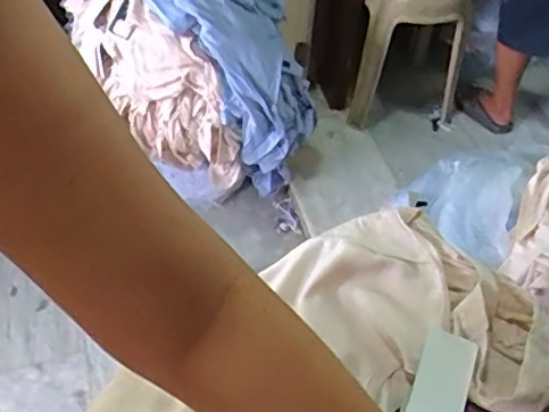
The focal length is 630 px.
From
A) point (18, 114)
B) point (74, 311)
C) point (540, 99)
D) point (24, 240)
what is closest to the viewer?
point (18, 114)

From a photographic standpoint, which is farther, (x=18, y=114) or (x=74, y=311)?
(x=74, y=311)

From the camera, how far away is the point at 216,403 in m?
0.35

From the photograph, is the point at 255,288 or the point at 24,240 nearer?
the point at 24,240

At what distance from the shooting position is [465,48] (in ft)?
6.58

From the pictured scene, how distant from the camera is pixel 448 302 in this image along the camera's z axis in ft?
1.94

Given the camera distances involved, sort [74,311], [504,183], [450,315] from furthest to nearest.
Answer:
[504,183] → [450,315] → [74,311]

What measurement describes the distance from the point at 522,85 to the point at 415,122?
46.3 centimetres

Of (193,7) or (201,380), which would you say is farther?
(193,7)

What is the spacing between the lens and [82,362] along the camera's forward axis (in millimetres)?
1483

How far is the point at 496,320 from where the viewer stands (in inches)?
22.86

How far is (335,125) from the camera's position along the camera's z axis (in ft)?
6.20

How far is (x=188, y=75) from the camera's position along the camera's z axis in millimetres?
1386

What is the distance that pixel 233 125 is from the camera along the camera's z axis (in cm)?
143.7

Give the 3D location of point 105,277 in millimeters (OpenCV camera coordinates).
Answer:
(-79, 33, 299)

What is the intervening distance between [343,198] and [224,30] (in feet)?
1.91

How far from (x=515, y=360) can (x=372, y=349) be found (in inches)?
5.04

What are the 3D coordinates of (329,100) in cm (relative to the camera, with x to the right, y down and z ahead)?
(16.9, -32.5, 196.2)

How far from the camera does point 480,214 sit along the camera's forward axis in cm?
129.2

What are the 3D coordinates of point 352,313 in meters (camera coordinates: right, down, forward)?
(0.075, 0.103, 0.603)

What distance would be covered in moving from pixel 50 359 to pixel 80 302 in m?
1.26

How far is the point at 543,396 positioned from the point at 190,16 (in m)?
1.08

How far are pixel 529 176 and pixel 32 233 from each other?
124.8cm
